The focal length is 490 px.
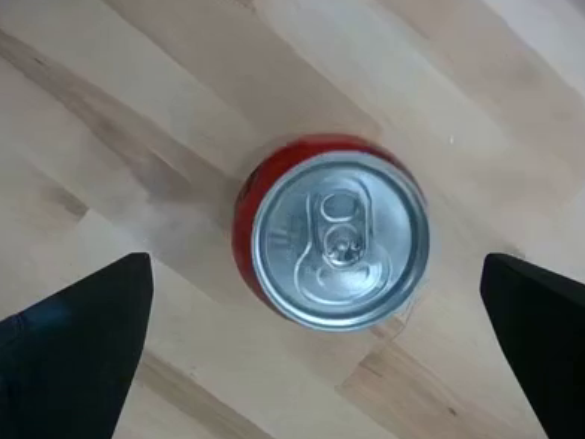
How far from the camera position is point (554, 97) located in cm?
26.6

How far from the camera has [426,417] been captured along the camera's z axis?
293 millimetres

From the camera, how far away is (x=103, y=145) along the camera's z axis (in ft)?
0.812

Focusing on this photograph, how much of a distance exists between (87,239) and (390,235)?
0.177 m

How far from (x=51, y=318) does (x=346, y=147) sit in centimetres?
9.5

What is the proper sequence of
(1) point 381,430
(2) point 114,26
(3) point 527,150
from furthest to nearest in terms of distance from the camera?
(1) point 381,430 → (3) point 527,150 → (2) point 114,26

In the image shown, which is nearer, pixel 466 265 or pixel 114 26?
pixel 114 26

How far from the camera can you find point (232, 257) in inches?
10.42

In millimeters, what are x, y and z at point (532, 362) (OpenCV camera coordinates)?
(45, 26, 92)

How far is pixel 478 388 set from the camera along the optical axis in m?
0.293

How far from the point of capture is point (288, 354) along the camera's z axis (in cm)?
27.8

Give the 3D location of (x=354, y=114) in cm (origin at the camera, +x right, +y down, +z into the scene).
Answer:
(3.3, -5.6, 25.7)

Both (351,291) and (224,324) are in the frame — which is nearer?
(351,291)

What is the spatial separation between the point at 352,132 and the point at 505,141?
0.281ft

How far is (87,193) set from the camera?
0.251 metres

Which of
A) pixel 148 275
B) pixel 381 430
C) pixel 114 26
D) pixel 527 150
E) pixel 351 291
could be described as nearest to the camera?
pixel 148 275

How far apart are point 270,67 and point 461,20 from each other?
0.105 m

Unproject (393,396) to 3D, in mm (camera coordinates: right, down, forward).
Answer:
(59, 103, 289)

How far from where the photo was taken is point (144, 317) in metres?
0.102

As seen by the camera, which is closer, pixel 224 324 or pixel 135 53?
pixel 135 53

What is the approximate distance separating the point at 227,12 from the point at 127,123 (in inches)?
3.01

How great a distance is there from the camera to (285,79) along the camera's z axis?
0.250 m
